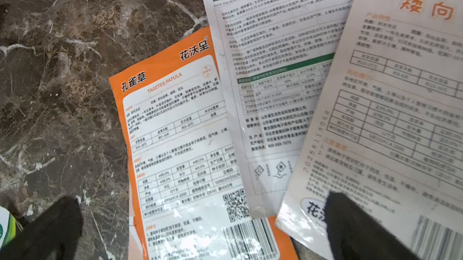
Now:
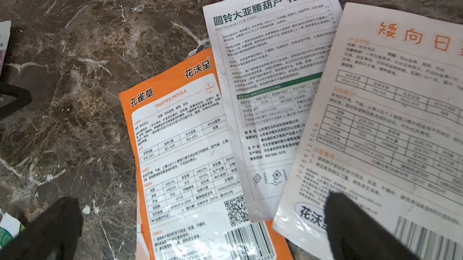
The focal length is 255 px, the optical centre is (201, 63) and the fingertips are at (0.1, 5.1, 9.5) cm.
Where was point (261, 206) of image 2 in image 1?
[264, 201]
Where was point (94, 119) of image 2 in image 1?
[83, 105]
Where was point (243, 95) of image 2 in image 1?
[244, 79]
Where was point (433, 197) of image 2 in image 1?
[460, 194]
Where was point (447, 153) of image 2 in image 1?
out of view
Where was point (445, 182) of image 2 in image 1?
out of view
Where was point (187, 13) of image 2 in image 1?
out of view
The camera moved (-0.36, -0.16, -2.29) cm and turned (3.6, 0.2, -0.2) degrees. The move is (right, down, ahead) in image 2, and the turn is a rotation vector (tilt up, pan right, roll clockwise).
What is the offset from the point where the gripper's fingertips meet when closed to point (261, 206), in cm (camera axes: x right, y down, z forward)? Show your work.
Match in image 1: (264, 201)
Lens distortion: small
With the camera's turn undone = (264, 201) rotated by (-3.6, -0.2, 0.2) degrees = (265, 223)
Shift in y = 223 − 206 = 17 px
Pixels from centre = 223 − 63 = 160 px
Depth = (focal length × move down − pixels from centre × move ahead) ÷ shift = (255 × (-0.16) − 160 × (-2.29)) ÷ 17 = (-40.8 − (-366.4)) ÷ 17 = 325.6 ÷ 17 = 19.2 cm
Right of the camera ≈ 4.5 cm
Down from the camera ≈ 10.2 cm
Offset = (right, down, depth) − fingertips = (4.5, 10.2, 19.2) − (0.1, 5.1, 9.5) = (4.4, 5.1, 9.7) cm
Would the fingertips close on that exact spot? no
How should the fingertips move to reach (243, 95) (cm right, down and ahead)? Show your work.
Match in image 1: (244, 79)
Lens distortion: small
With the camera's turn undone = (244, 79) rotated by (-3.6, -0.2, 0.2) degrees = (243, 95)
Shift in x = 243 − 243 = 0 px, too small to triangulate
Estimated depth ≈ 21.7 cm
Right of the camera = (x − centre x) × depth ÷ focal length = (243 − 201) × 21.7 ÷ 255 = 3.6 cm
Down from the camera = (y − centre y) × depth ÷ focal length = (95 − 63) × 21.7 ÷ 255 = 2.7 cm
Offset = (right, down, depth) − fingertips = (3.6, 2.7, 21.7) − (0.1, 5.1, 9.5) = (3.5, -2.4, 12.2) cm
Would the fingertips close on that exact spot? no
